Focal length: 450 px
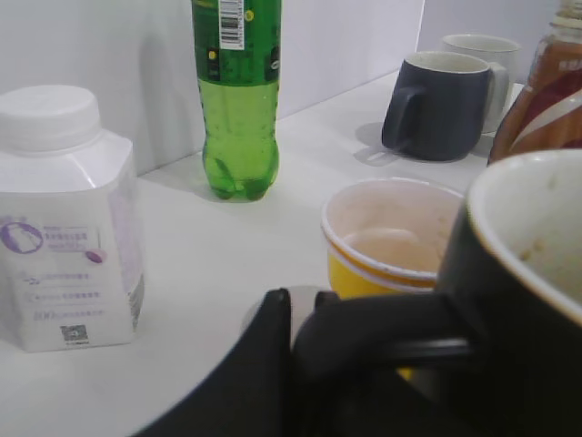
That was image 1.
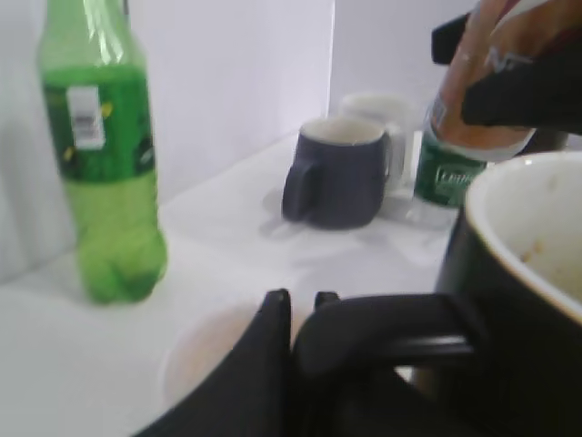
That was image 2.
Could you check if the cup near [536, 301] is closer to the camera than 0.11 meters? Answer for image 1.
Yes.
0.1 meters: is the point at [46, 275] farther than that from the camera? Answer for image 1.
Yes.
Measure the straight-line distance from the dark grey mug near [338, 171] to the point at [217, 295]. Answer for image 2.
Approximately 0.147 meters.
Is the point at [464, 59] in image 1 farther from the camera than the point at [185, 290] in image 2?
Yes.
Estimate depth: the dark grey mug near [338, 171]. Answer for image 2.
Approximately 0.387 meters.
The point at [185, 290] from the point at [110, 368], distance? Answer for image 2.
Approximately 0.078 meters.
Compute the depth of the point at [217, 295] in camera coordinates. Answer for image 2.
Approximately 0.327 meters.
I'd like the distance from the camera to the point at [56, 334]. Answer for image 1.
Approximately 0.217 meters.
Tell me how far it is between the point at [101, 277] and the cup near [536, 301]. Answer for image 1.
Approximately 0.188 meters.
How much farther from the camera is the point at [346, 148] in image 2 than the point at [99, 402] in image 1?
0.181 meters.
